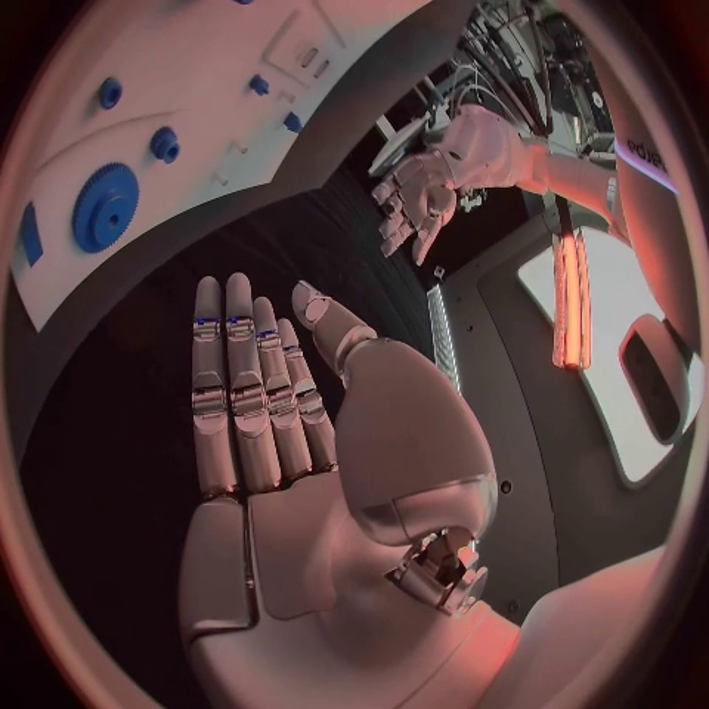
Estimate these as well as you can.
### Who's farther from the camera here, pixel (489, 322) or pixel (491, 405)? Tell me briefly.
From the camera's viewpoint, the farther of pixel (489, 322) and pixel (491, 405) is pixel (489, 322).

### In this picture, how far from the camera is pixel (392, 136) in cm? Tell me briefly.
Pixel (392, 136) is at a depth of 112 cm.

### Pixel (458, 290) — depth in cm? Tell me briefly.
Pixel (458, 290) sits 231 cm from the camera.

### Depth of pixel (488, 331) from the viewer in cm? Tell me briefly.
Relative to the camera, pixel (488, 331) sits at a depth of 171 cm.

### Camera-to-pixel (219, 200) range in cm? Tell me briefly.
Measured from the camera, pixel (219, 200) is 22 cm away.

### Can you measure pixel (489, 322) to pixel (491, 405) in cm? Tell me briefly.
Taking depth into account, pixel (489, 322) and pixel (491, 405) are 77 cm apart.

